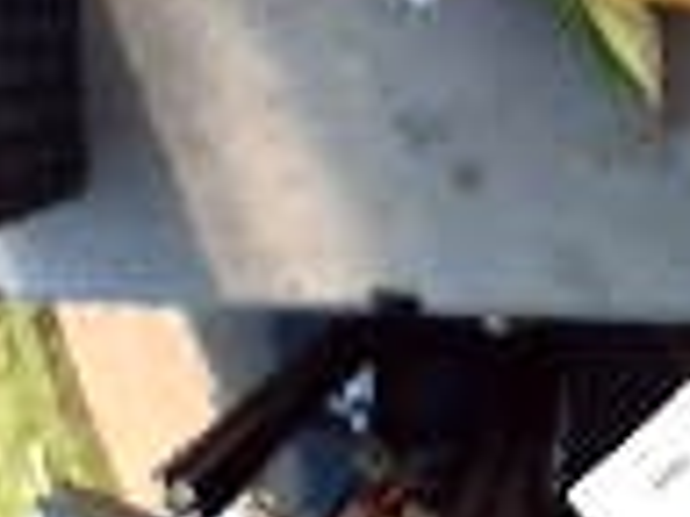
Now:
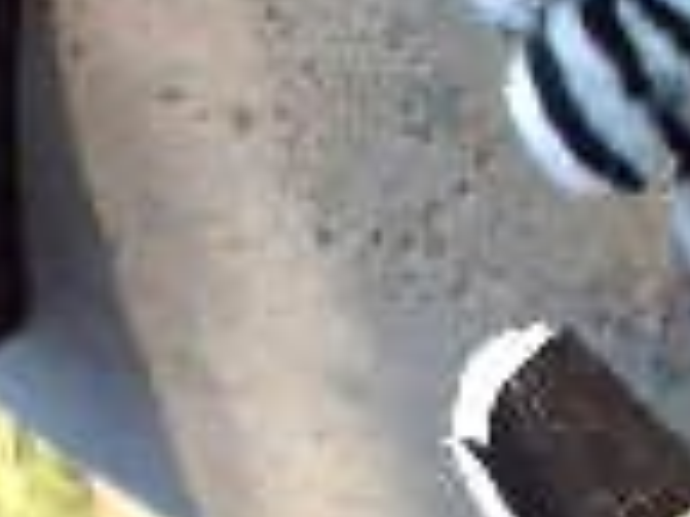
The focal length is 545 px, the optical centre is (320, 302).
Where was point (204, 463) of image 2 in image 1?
[210, 213]
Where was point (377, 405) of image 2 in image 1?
[290, 101]
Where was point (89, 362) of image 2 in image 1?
[131, 186]
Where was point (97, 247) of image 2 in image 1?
[134, 96]
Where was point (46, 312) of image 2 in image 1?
[99, 166]
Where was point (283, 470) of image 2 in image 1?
[255, 182]
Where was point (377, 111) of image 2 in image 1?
out of view
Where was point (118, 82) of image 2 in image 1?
out of view
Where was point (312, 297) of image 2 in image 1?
[250, 57]
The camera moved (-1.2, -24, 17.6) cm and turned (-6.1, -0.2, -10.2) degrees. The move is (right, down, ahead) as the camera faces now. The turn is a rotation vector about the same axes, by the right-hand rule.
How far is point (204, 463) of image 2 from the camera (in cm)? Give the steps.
In image 1: (210, 213)
Lens distortion: small
With the camera's turn undone = (210, 213) rotated by (6.1, 0.2, 10.2) degrees = (232, 134)
Disparity in y = 134 - 463 = -329 px
Pixels from centre = 134 - 302 = -168 px
Depth = (focal length · move down - pixels from centre · move ahead) / disparity = (545 · (-24) - (-168) · 17.6) / (-329) = (-13080 - (-2956.8)) / (-329) = -10123.2 / (-329) = 30.8 cm
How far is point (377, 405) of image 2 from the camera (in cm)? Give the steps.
In image 1: (290, 101)
Lens distortion: too large to triangulate
Depth ≈ 21.2 cm
